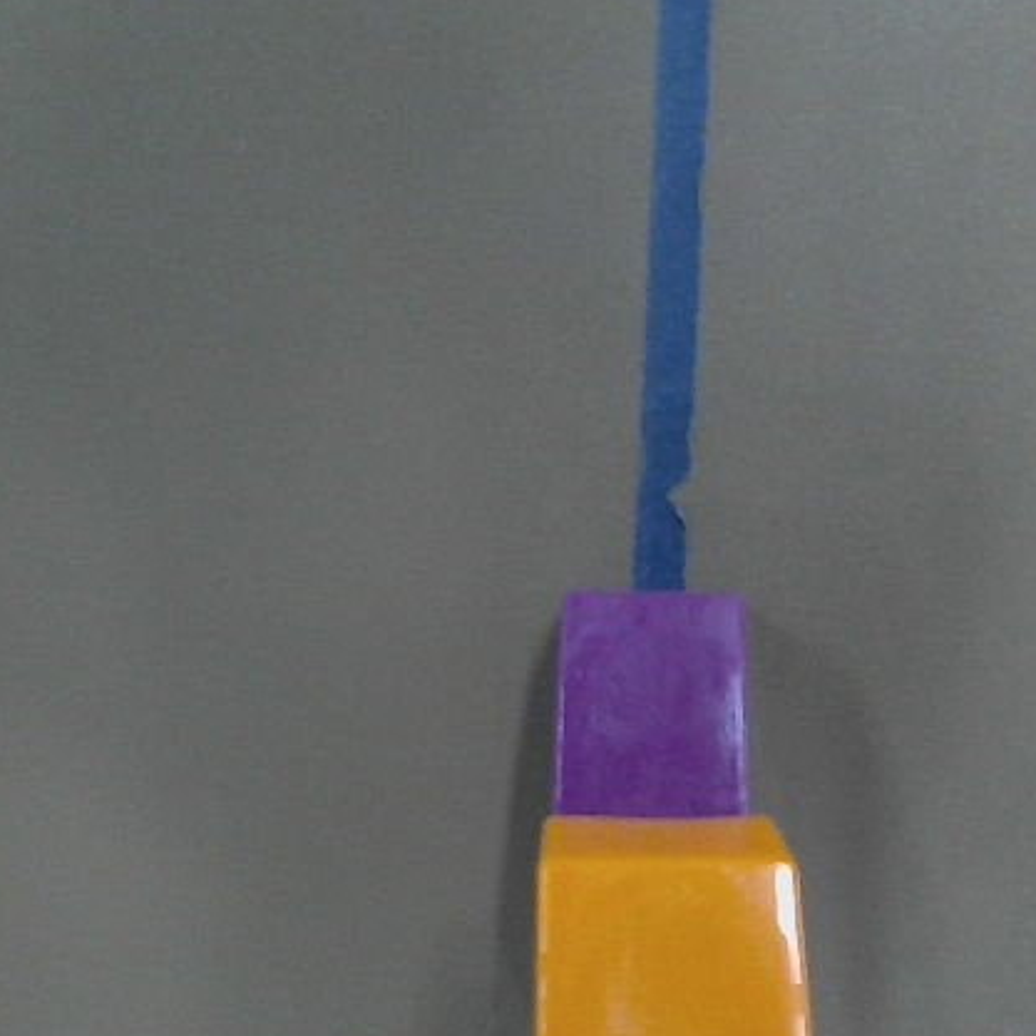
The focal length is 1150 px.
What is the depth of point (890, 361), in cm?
21.4
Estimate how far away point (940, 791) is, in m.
0.21
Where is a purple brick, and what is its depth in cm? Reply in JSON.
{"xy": [652, 721], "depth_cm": 18.7}
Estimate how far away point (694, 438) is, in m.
0.22
